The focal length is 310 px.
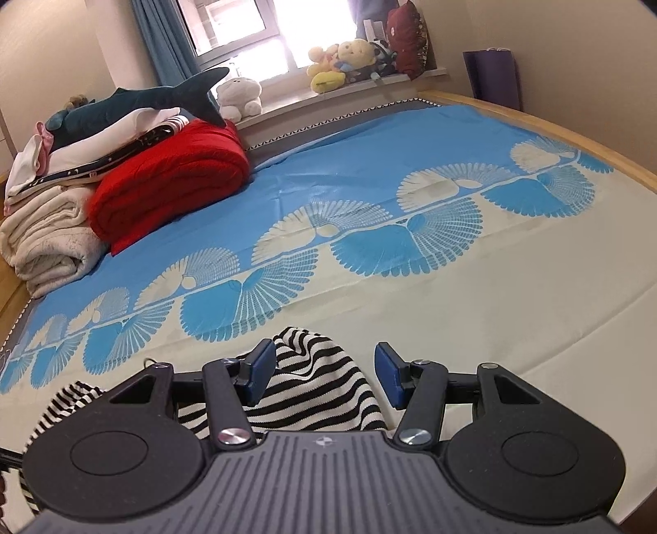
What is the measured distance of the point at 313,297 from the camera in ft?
1.478

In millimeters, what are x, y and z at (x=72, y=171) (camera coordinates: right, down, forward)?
(-933, -395, 790)

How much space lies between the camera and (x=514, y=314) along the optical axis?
0.314 m

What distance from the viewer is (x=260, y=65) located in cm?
179.1

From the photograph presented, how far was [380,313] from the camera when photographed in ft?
1.267

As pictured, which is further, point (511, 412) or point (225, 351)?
point (225, 351)

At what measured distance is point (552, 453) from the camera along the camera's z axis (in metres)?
0.043

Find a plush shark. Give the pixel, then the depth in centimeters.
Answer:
(131, 99), 82.3 centimeters

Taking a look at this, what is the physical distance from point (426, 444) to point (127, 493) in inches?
2.33

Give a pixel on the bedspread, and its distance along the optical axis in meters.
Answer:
(492, 296), 0.344 meters

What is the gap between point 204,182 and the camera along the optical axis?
0.865 metres

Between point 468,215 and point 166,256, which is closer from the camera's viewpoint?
point 468,215

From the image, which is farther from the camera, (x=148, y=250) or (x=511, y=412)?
(x=148, y=250)

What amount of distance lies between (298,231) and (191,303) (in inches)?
10.03

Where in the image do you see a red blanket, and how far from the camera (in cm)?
(172, 185), 83.9 cm

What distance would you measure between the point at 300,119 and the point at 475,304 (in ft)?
4.011

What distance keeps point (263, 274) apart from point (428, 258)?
0.926 ft

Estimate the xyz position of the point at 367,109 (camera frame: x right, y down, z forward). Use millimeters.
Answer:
(191, -787, 1265)

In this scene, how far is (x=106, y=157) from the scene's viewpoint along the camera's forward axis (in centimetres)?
81.6

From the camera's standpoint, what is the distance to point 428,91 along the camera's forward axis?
1.198 m
